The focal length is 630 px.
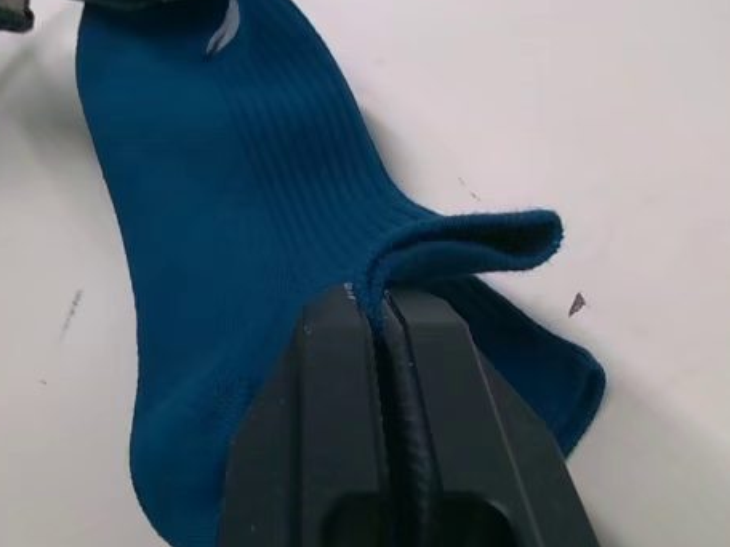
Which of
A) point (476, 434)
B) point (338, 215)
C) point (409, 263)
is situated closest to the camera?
point (476, 434)

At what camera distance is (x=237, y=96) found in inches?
7.73

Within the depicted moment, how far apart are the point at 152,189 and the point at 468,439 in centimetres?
15.9

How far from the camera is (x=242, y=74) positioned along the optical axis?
20.0cm

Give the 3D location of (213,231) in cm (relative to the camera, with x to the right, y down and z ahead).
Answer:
(-4.4, -1.2, 18.3)

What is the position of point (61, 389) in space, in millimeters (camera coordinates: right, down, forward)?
(-96, 37, 195)

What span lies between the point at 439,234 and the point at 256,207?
0.303 ft

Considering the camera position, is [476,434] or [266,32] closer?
[476,434]

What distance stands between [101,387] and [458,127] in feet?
0.486

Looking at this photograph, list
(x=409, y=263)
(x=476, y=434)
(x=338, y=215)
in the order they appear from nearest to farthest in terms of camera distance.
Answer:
1. (x=476, y=434)
2. (x=409, y=263)
3. (x=338, y=215)

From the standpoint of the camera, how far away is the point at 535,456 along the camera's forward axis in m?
0.064

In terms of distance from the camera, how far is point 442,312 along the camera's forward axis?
0.261 ft

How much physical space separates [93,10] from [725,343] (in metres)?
0.222

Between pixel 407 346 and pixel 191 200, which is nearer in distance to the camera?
pixel 407 346

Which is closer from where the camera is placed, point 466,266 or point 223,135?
point 466,266

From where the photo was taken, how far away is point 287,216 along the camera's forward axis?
0.584 feet

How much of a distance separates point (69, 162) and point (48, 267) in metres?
0.056

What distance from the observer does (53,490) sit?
0.177m

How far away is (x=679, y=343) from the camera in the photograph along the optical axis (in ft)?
0.545

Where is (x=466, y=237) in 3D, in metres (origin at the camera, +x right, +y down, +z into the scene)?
(0.016, -0.006, 0.104)

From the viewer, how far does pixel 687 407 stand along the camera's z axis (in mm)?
157

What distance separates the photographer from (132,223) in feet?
0.644

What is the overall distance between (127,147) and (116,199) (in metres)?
0.018
